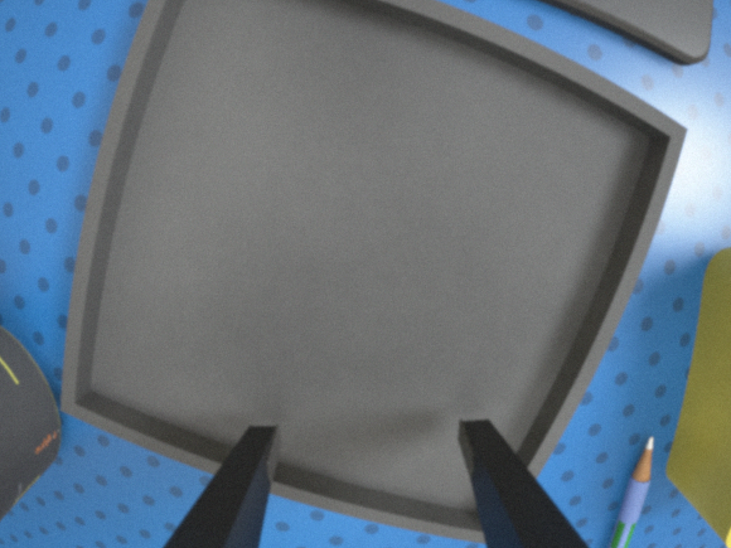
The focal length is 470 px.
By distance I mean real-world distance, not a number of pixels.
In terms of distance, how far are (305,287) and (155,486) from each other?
0.094 meters

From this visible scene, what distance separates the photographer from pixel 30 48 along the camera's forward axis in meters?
0.108

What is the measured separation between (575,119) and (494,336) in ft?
0.213

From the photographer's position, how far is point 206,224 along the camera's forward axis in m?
0.119

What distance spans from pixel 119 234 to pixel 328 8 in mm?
84

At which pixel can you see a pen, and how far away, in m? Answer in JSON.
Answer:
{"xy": [629, 512], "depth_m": 0.139}

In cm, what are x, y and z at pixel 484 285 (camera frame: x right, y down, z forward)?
(3.2, 0.3, 12.3)

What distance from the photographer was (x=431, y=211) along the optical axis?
4.68 inches

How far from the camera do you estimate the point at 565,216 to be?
4.71 inches

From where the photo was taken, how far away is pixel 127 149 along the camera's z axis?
0.361ft

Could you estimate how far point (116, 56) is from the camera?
0.110 meters

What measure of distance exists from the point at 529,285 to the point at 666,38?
85 millimetres

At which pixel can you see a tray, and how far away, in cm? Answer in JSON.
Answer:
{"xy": [353, 234], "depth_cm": 12.0}

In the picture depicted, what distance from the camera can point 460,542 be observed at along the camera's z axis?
0.484ft

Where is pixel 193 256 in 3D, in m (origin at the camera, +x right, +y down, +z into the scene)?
(-0.047, -0.005, 0.121)

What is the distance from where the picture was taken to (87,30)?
108mm
